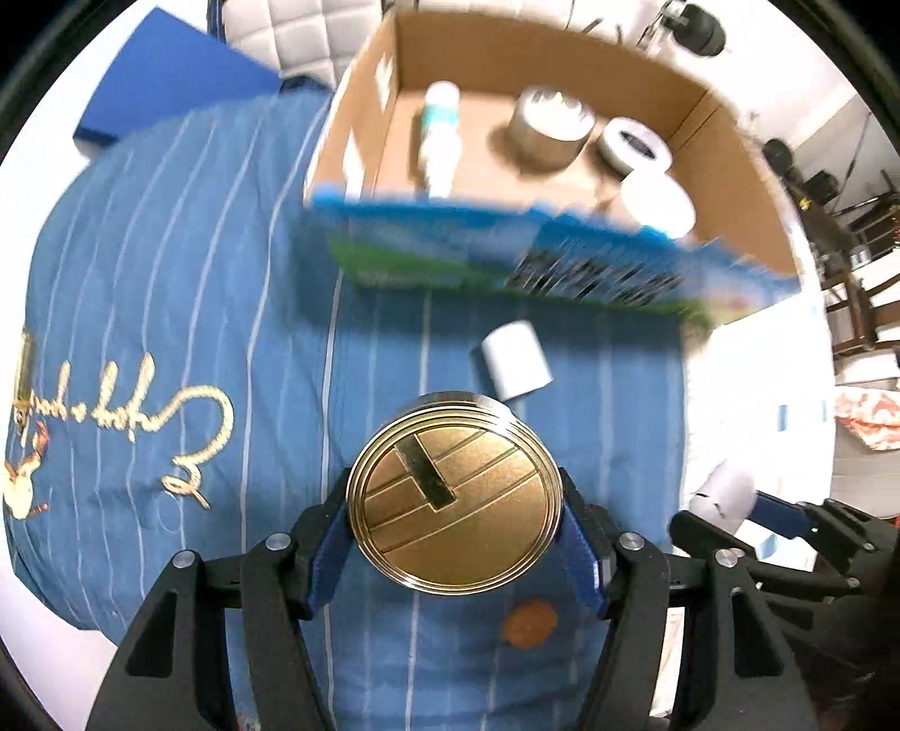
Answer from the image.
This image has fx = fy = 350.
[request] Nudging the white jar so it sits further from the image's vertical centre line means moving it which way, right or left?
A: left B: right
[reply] B
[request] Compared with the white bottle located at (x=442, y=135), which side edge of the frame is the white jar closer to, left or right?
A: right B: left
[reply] A
